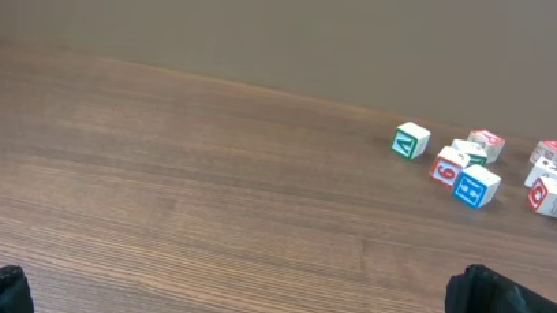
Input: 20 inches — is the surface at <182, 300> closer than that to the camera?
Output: Yep.
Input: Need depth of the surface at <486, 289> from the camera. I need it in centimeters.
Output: 8.9
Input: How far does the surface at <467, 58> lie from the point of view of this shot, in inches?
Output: 23.3
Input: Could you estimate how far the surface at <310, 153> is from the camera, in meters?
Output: 0.495
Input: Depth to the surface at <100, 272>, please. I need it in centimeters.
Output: 30.5
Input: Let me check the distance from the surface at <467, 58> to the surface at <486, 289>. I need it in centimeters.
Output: 56.6
